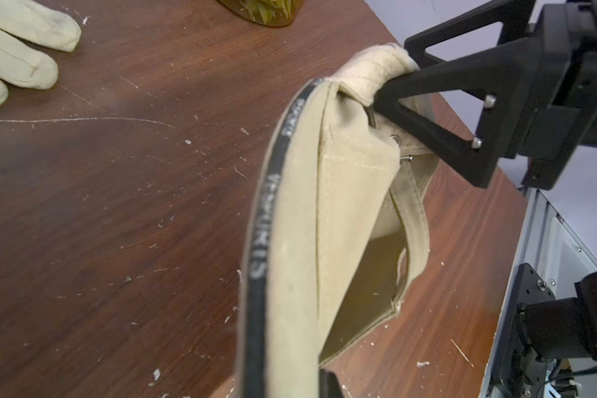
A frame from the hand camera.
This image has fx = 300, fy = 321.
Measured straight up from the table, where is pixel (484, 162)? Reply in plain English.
It's 6.5 in up.
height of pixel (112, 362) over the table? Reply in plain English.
It's 0.0 in up.
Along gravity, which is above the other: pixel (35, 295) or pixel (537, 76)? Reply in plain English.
It's pixel (537, 76).
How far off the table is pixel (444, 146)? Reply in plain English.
It's 6.1 in up.
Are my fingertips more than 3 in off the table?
yes
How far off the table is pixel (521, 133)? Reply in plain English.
It's 7.3 in up.
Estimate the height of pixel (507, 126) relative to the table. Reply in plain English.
It's 7.2 in up.
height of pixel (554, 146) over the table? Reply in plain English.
Its height is 7.5 in.
